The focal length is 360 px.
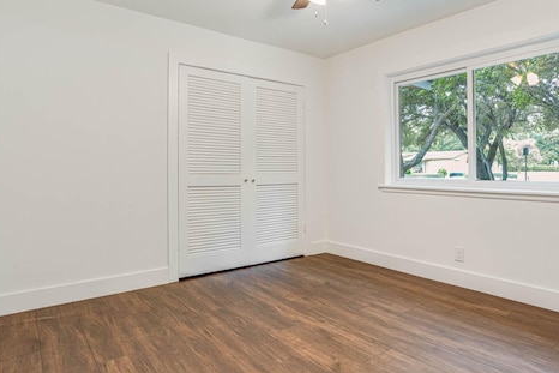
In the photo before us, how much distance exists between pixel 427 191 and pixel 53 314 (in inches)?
124

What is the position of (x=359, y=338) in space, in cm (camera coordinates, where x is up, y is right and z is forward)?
(-92, 49, 219)

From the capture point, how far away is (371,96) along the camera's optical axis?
385 centimetres

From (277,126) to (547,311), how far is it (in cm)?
297

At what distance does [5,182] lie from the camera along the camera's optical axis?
9.02 feet

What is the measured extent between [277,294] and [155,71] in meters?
2.22

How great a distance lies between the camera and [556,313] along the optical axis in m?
2.42

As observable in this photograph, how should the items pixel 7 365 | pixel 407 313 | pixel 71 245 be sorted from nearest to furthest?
pixel 7 365 → pixel 407 313 → pixel 71 245

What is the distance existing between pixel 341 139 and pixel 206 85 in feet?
5.37

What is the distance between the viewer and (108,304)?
2.92 meters

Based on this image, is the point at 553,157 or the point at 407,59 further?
the point at 407,59

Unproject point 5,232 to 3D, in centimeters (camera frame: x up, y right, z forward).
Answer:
(-32, -192, 275)

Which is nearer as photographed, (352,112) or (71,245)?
(71,245)

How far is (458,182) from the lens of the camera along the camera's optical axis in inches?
125

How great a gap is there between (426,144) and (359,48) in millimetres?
1353

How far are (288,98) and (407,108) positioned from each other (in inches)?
52.4

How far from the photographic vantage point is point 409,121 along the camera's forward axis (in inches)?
144

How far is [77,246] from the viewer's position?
9.86ft

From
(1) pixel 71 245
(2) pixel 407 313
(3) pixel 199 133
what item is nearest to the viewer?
(2) pixel 407 313

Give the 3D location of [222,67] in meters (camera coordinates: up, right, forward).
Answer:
(1.19, -0.56, 3.66)

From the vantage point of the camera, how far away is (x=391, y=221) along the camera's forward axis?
3.67 meters

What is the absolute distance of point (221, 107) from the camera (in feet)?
12.1

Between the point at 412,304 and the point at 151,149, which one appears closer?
the point at 412,304
